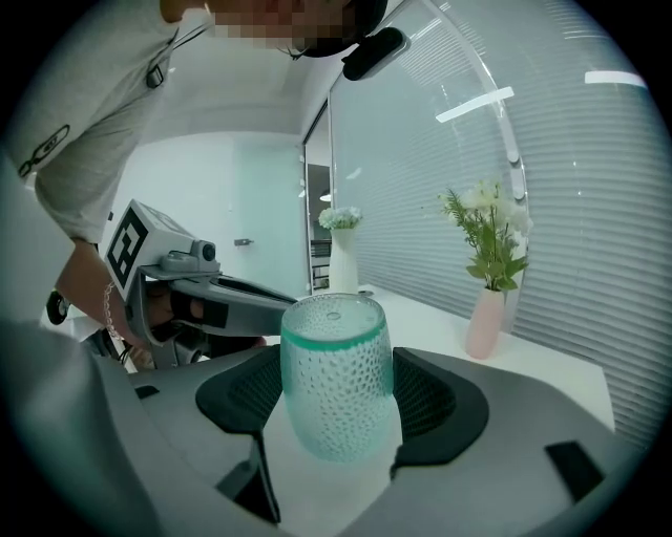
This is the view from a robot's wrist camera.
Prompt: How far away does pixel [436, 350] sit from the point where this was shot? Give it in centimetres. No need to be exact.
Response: about 25cm

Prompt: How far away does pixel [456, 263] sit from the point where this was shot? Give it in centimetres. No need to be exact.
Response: about 44cm

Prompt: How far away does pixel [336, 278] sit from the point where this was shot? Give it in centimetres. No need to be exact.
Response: about 47cm

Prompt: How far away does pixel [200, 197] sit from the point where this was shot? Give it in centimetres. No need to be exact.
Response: about 142cm

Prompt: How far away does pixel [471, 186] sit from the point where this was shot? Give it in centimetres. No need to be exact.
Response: about 35cm

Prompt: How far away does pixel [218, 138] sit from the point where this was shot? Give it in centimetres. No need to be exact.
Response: about 138cm

